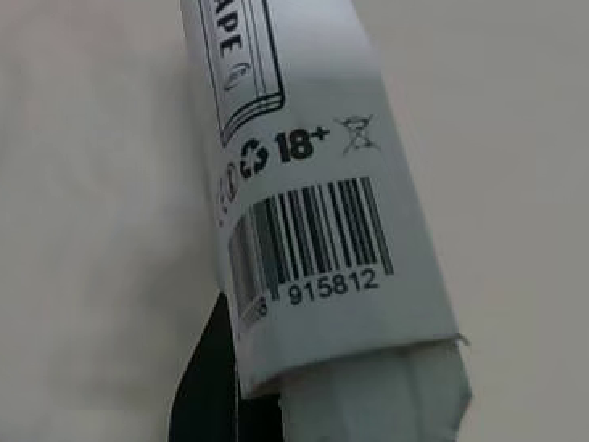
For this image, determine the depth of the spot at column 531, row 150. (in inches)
Approx. 13.1 in
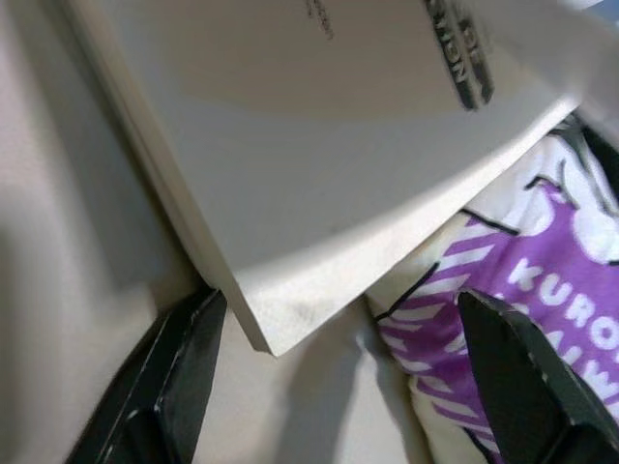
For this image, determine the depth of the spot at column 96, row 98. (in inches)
Approx. 3.4 in
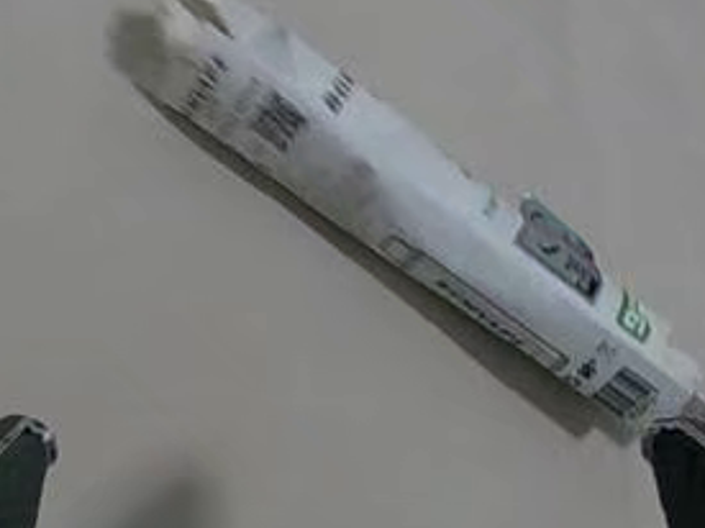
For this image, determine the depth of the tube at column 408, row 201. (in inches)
Approx. 7.2 in
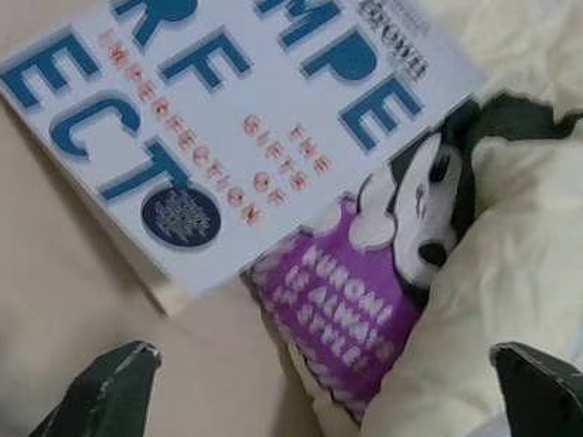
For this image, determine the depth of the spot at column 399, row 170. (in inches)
Approx. 13.3 in
